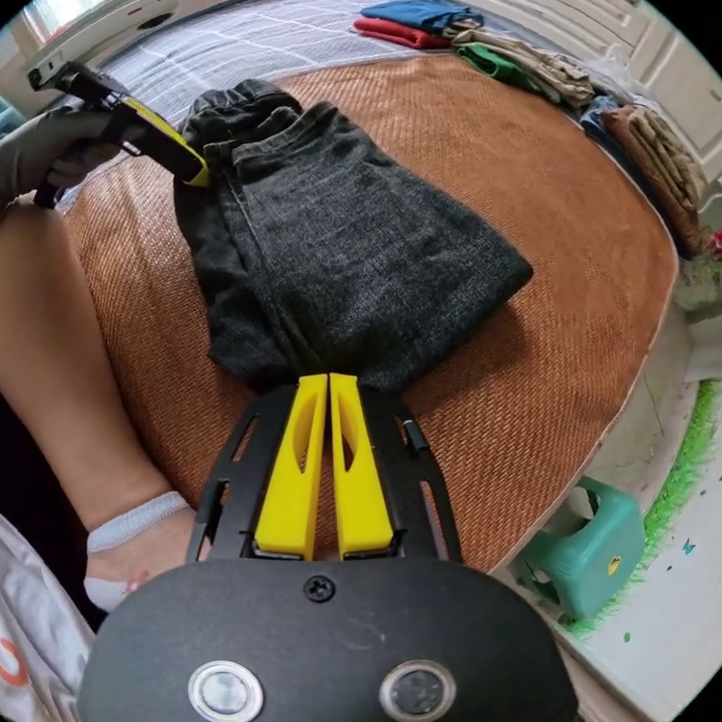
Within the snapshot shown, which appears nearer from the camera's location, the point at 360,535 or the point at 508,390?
the point at 360,535

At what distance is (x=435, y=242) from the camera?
7.41 inches

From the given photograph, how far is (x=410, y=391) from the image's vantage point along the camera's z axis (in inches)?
7.65

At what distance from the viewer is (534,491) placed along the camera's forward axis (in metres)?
0.191

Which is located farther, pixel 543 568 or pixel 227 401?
pixel 543 568

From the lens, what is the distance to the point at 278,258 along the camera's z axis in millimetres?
183

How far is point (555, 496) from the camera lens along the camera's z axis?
19.3cm

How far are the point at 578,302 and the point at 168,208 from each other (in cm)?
44.6

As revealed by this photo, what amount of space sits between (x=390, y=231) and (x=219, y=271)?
0.432 ft

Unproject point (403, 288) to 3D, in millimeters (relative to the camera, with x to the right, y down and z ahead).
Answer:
(30, -50, 183)

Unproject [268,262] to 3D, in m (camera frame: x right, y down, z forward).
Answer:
(-0.065, -0.072, 0.181)

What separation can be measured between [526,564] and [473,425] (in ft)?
2.465

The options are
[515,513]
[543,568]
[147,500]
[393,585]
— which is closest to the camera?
[393,585]

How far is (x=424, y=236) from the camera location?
0.621 feet

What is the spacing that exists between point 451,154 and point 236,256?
270 millimetres

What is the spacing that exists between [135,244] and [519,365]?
1.250 ft

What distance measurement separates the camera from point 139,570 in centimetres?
10.4

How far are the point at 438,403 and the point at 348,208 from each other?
0.547ft

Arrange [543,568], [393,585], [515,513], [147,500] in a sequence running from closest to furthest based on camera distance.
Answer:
[393,585], [147,500], [515,513], [543,568]

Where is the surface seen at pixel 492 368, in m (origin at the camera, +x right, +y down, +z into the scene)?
(0.106, 0.004, 0.205)

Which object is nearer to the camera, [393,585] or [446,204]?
[393,585]

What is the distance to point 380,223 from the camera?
7.68 inches

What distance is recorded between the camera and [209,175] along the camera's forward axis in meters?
0.202
